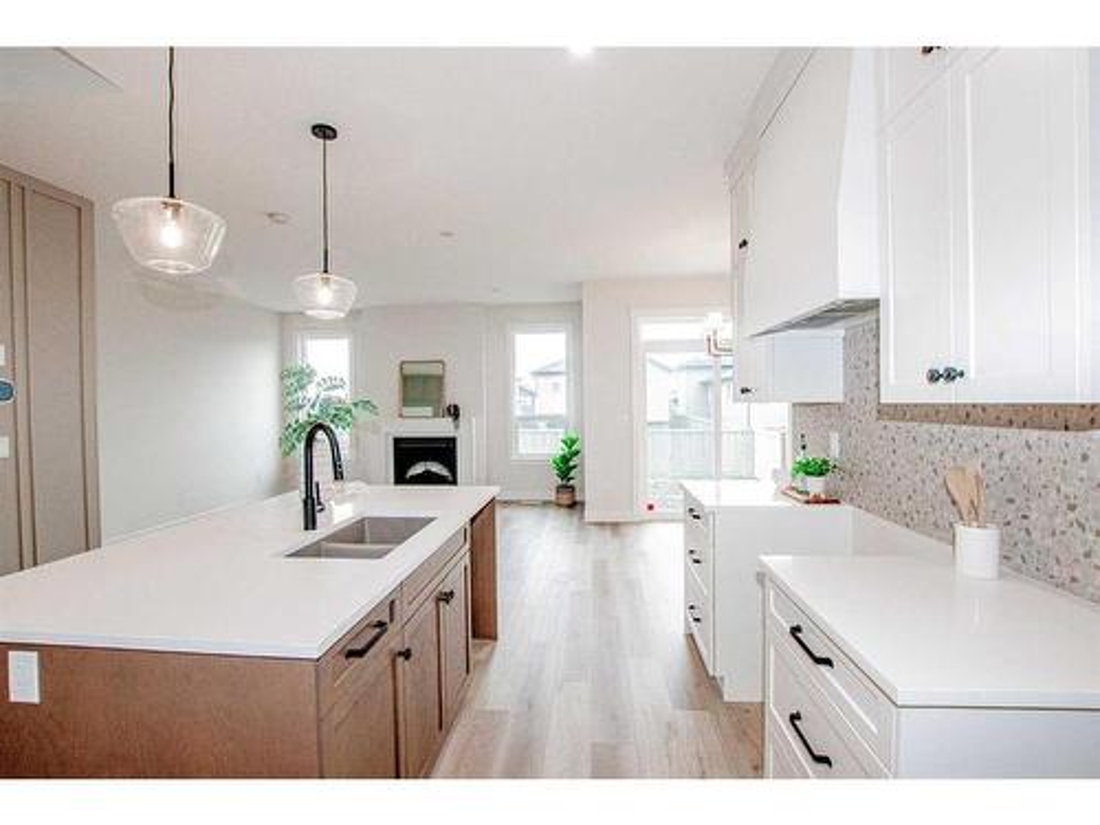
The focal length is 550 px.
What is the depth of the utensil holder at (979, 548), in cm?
139.7
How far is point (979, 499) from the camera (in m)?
1.399
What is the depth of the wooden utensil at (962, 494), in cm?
143.5
